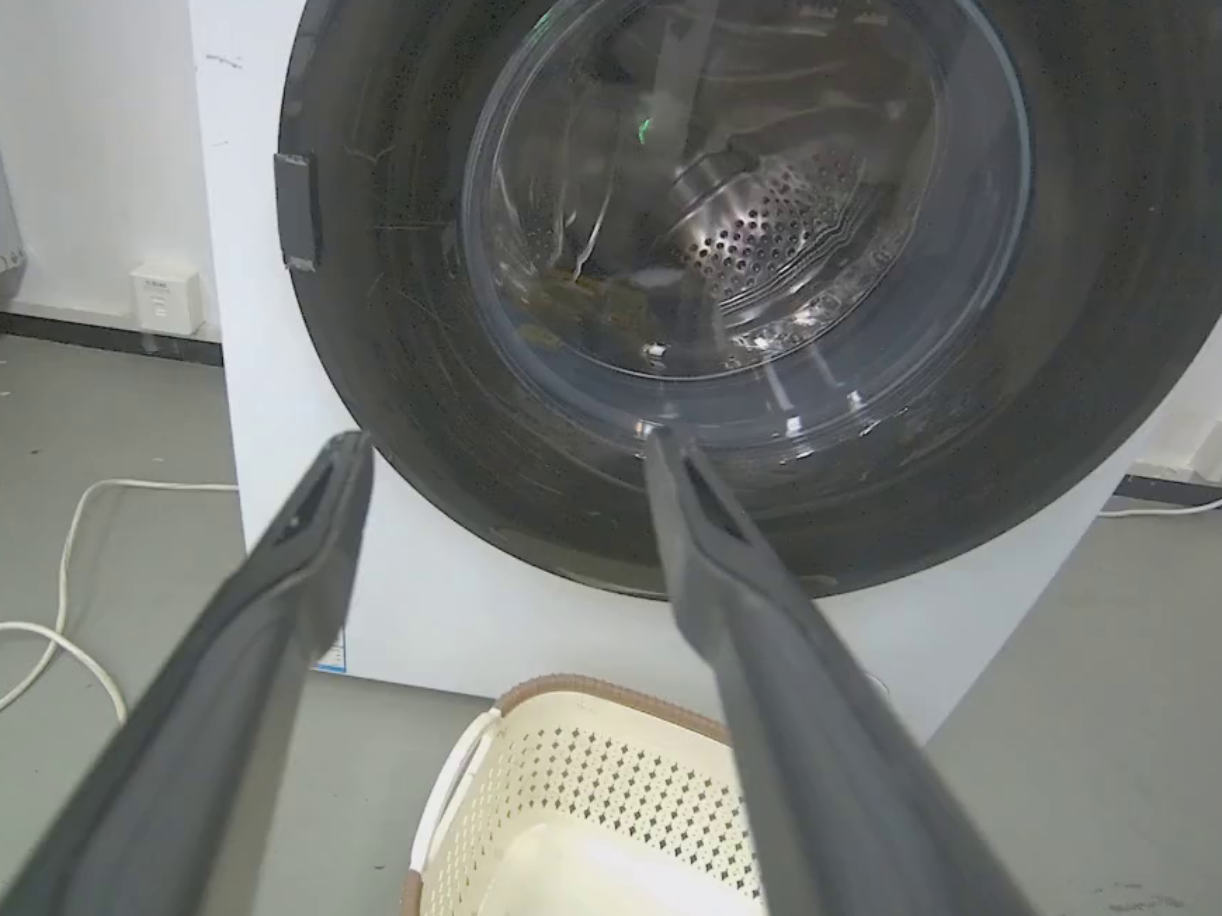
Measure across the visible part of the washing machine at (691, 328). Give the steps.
Physical span ≈ 56.0 cm
Endpoints: (222, 328), (1212, 328)
Span in pixels = 1212 - 222 = 990 px
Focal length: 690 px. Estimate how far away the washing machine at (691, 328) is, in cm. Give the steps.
Distance = focal length * physical span / span in pixels = 690 * 56.0 / 990 = 39.0 cm
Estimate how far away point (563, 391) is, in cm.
46.5
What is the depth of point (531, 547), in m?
0.465
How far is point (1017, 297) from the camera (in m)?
0.366
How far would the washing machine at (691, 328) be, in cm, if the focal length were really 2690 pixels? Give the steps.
Distance = focal length * physical span / span in pixels = 2690 * 56.0 / 990 = 152.2 cm
